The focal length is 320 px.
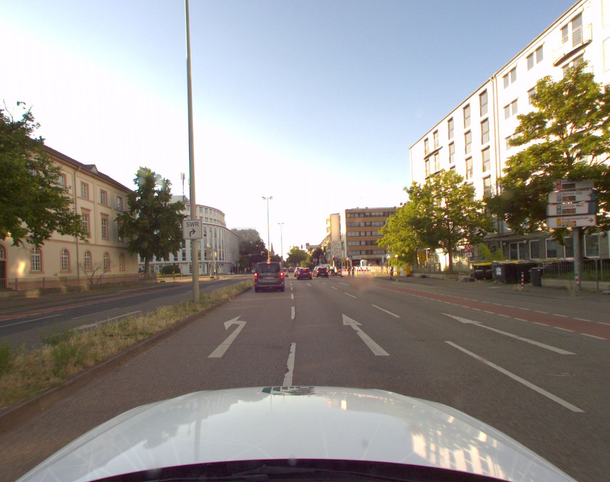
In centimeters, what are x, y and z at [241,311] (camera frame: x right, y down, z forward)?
(-232, 251, 1117)

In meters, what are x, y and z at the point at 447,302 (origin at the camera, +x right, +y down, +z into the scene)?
(5.74, 2.49, 13.20)

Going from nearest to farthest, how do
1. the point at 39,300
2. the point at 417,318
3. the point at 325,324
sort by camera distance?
the point at 325,324
the point at 417,318
the point at 39,300

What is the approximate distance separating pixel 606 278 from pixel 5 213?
29.9 metres

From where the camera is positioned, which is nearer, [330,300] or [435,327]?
[435,327]

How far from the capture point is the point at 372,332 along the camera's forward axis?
7452 millimetres

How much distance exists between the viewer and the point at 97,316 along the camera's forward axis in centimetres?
1094

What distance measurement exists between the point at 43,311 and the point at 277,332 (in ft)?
43.5

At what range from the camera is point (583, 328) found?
7676 millimetres

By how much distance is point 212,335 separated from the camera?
7145mm

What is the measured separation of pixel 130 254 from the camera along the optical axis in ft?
127

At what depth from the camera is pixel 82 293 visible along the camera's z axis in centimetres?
2538

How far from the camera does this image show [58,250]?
2907 cm

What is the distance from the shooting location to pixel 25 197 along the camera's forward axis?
53.5ft

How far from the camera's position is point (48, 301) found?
742 inches

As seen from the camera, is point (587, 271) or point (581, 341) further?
point (587, 271)

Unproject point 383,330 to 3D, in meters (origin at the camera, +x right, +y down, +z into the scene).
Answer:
(1.85, 2.12, 7.57)

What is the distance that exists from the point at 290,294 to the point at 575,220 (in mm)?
13967

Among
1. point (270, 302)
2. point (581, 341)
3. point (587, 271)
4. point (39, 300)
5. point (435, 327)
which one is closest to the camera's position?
point (581, 341)

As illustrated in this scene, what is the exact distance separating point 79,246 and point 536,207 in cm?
3867

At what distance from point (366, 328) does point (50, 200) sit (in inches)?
788

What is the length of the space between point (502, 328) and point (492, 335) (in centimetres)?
107

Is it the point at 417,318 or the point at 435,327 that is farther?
the point at 417,318
